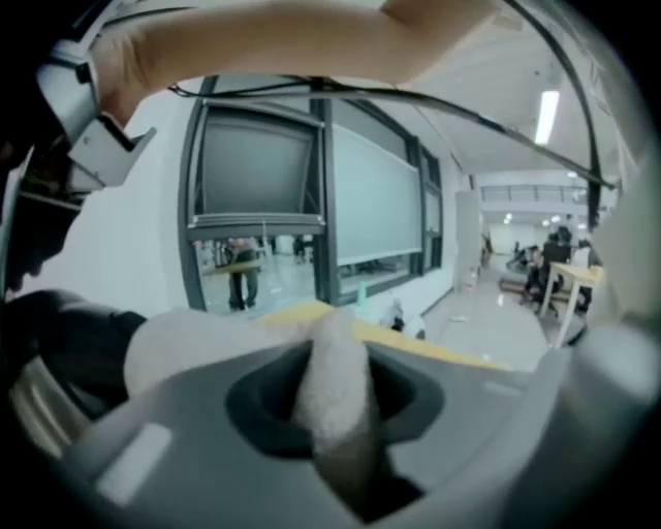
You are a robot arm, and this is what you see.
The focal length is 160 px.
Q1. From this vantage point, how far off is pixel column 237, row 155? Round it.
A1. 0.9 metres

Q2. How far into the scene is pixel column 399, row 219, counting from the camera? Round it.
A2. 1.7 metres

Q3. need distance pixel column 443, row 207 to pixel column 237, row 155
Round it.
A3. 3.0 metres

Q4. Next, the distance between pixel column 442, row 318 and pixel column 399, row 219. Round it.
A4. 1.2 metres

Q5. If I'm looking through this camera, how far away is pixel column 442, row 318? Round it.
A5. 1.5 metres

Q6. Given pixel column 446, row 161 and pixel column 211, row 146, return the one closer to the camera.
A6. pixel column 211, row 146

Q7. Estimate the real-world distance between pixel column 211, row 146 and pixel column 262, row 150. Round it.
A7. 0.4 metres

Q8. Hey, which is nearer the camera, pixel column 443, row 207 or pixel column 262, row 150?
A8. pixel column 262, row 150

